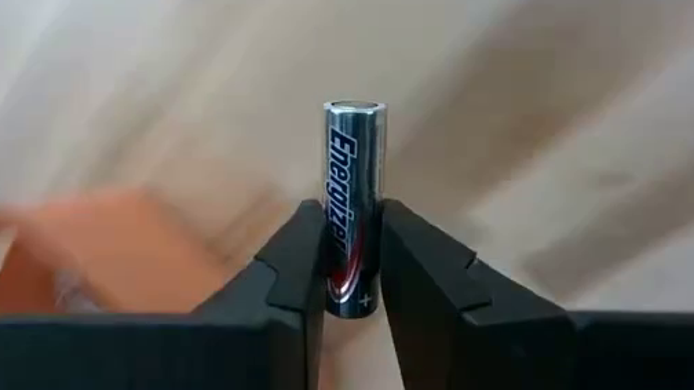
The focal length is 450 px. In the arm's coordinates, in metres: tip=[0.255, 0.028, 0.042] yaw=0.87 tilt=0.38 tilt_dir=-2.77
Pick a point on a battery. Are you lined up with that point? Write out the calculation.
Battery: at (354, 189)
Spot straight below the gripper: (357, 223)
Gap right in the image ≈ 0.003 m
Gap up in the image ≈ 0.013 m
Image right, in the arm's axes = (cos(yaw), sin(yaw)) = (cos(0.87), sin(0.87)) = (0.645, 0.764)
Image up, in the arm's axes = (-sin(yaw), cos(yaw)) = (-0.764, 0.645)
Move = gap right * image right + gap up * image up = 0.003 * (0.645, 0.764) + 0.013 * (-0.764, 0.645) = (-0.008, 0.011) m
Target = tip + move = (0.255, 0.028) + (-0.008, 0.011) = (0.247, 0.039) m
Length of the move = sqrt((-0.008)^2 + 0.011^2) = 0.014 m
Lined up (within 0.02 m)? 0.014 < 0.02, so yes
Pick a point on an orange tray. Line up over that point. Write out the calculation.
Orange tray: at (77, 251)
Spot straight below the gripper: (357, 223)
Gap right in the image ≈ -0.097 m
Gap up in the image ≈ -0.022 m
Image right, in the arm's axes = (cos(yaw), sin(yaw)) = (cos(0.87), sin(0.87)) = (0.645, 0.764)
Image up, in the arm's axes = (-sin(yaw), cos(yaw)) = (-0.764, 0.645)
Move = gap right * image right + gap up * image up = -0.097 * (0.645, 0.764) + (-0.022) * (-0.764, 0.645) = (-0.046, -0.088) m
Target = tip + move = (0.255, 0.028) + (-0.046, -0.088) = (0.209, -0.060) m
Length of the move = sqrt((-0.046)^2 + (-0.088)^2) = 0.099 m
Lined up before the move (within 0.02 m)? 0.099 >= 0.02, so no
